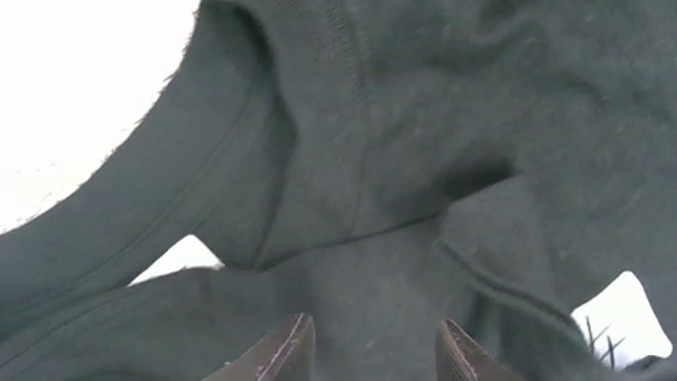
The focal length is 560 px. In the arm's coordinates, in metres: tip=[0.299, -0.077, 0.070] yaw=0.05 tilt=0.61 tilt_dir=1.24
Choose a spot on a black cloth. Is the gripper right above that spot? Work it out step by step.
Black cloth: at (466, 121)
Going straight down, the gripper lands at: (333, 270)
Offset right in the image ≈ 0.046 m
Offset up in the image ≈ 0.051 m
Image right, in the arm's axes = (cos(yaw), sin(yaw)) = (cos(0.05), sin(0.05)) = (0.999, 0.050)
Image up, in the arm's axes = (-sin(yaw), cos(yaw)) = (-0.050, 0.999)
Move = offset right × image right + offset up × image up = 0.046 × (0.999, 0.050) + 0.051 × (-0.050, 0.999) = (0.043, 0.053) m
New position = tip + move = (0.299, -0.077) + (0.043, 0.053) = (0.342, -0.024) m
Distance to move = √(0.043² + 0.053²) = 0.068 m
Lined up (within 0.02 m)? 0.068 ≥ 0.02, so no
